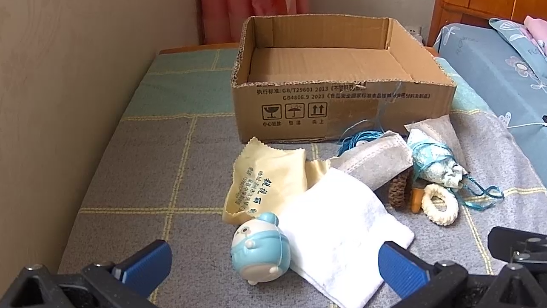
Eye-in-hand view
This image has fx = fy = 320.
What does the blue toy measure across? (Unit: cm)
4.5
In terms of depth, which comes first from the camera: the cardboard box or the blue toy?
blue toy
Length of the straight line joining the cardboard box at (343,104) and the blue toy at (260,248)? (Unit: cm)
18.1
